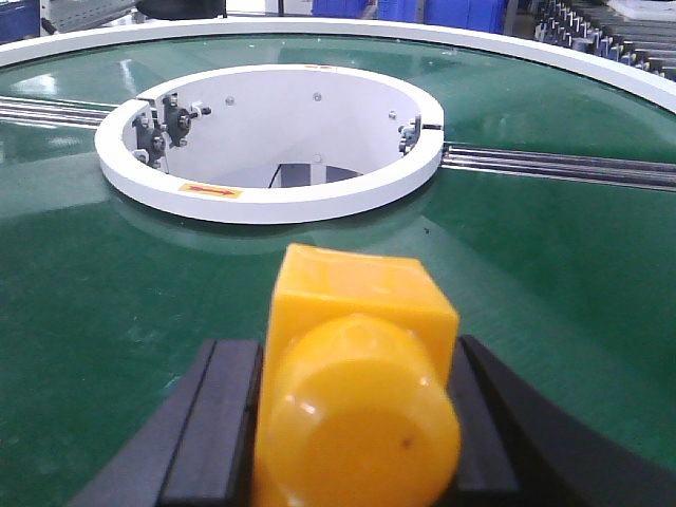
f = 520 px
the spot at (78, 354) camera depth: 488 millimeters
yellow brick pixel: (359, 381)
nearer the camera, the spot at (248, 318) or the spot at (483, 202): the spot at (248, 318)
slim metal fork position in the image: not found
